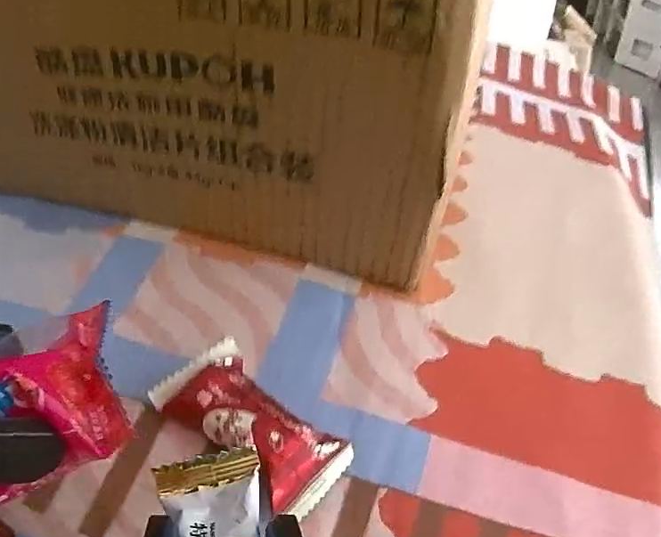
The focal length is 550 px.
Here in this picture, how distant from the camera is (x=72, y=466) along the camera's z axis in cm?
11.3

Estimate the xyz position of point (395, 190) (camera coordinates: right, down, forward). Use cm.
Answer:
(2.3, -2.8, 19.5)

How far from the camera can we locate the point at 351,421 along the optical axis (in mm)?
186

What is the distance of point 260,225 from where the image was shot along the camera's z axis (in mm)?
230

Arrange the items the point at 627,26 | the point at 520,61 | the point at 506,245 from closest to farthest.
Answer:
the point at 506,245 < the point at 520,61 < the point at 627,26

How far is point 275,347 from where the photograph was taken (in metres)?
0.21

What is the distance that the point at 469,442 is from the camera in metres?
0.18

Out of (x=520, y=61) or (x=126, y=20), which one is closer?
(x=126, y=20)

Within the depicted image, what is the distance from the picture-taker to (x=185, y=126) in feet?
0.66

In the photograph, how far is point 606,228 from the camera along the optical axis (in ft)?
0.96

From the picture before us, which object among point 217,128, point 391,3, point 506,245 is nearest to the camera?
point 391,3

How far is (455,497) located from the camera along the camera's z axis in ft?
0.56

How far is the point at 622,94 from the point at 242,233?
407 mm

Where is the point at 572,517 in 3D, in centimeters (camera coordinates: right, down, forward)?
(9.0, 8.1, 16.7)

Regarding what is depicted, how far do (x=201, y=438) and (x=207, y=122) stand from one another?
115mm

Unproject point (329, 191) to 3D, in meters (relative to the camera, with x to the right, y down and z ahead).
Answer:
(0.000, -0.029, 0.205)

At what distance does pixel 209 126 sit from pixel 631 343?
0.20 meters

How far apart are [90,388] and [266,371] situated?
0.291 feet

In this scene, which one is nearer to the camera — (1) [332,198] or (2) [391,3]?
(2) [391,3]

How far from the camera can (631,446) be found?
191 millimetres

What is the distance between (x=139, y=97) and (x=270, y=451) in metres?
0.14

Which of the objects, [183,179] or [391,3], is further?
[183,179]

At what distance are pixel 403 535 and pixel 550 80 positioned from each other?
418mm
